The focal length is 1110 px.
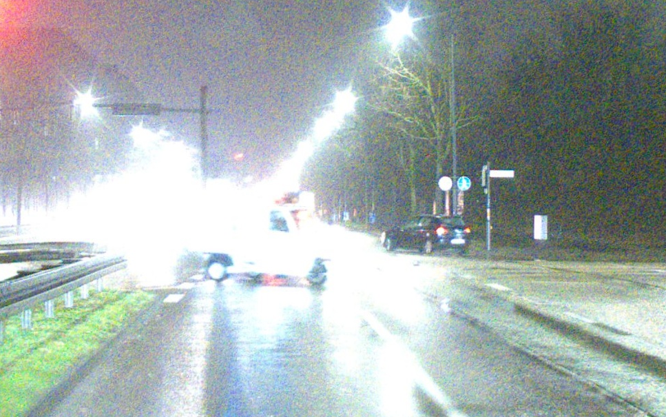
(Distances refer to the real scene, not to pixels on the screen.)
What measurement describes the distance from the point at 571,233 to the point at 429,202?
8.95 m

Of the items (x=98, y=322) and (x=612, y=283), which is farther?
(x=612, y=283)

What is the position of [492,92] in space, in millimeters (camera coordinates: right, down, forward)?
(8361, -5804, 58953)

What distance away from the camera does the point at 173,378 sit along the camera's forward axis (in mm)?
10588

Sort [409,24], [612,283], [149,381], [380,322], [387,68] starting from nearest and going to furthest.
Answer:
1. [149,381]
2. [380,322]
3. [612,283]
4. [409,24]
5. [387,68]

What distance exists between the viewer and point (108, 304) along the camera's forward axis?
15.4 metres

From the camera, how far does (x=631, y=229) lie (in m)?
53.4

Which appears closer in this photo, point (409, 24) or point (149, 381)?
point (149, 381)

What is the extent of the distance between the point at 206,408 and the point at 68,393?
1.22 m

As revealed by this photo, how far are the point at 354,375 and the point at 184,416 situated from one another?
272 cm

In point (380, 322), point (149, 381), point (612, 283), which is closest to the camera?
point (149, 381)

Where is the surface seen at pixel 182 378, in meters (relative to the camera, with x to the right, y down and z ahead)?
(-1.43, 1.54, 10.53)

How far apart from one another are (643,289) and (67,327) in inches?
517

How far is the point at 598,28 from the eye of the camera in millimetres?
70523

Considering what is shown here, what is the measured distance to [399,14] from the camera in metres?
59.3

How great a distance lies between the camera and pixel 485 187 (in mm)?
53065

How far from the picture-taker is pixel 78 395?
9224mm

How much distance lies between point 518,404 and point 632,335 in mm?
5452

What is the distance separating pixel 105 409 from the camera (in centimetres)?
884

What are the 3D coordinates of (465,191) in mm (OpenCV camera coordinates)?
(6267, -752, 53083)

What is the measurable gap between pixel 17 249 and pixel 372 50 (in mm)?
41936

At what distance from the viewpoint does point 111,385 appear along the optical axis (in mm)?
9944
